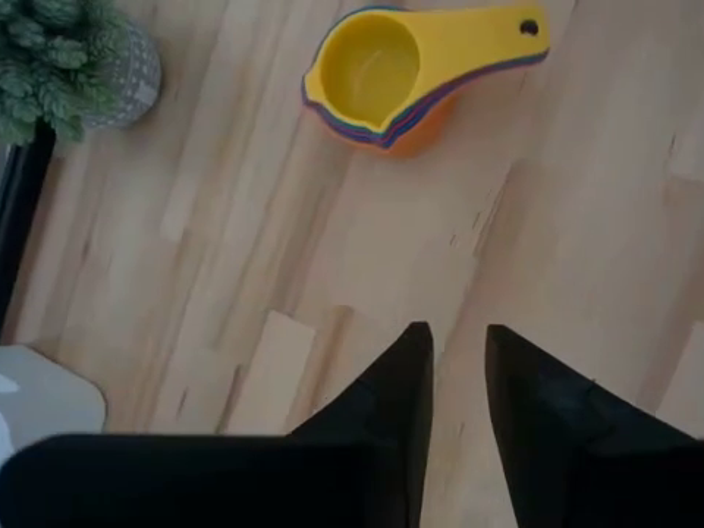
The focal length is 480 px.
**Which way should you move, and how far in each direction, so you point directly at the yellow cup at pixel (399, 56)? A rough figure will do.**
left by 3 cm, up by 8 cm

**Is the yellow cup at pixel (399, 56) still farther away than 35 cm along the line the tool tip is pointing?**
no

